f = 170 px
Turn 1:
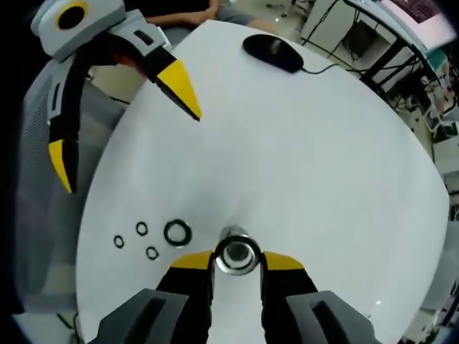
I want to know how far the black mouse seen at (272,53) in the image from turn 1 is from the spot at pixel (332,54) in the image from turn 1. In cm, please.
153.8
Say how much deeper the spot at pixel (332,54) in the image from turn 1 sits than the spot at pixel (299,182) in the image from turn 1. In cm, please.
87.2
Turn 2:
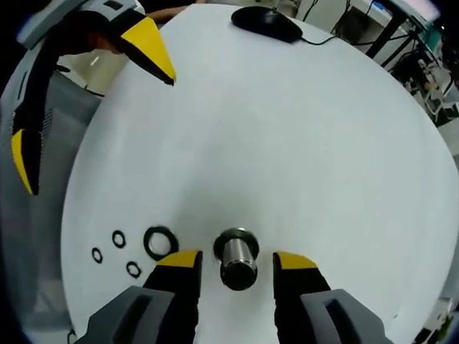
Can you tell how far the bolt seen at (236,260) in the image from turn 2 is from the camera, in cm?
7.4
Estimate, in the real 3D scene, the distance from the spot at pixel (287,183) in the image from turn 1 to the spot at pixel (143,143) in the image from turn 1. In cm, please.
19.9
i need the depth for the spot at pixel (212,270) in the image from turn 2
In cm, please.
13.2
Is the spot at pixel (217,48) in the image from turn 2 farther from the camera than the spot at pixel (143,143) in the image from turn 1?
no
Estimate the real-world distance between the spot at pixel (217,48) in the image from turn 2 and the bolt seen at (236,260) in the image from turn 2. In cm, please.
23.1
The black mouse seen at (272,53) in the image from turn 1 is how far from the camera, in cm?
22.5
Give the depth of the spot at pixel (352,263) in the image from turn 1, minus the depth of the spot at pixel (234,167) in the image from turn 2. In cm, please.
3.6
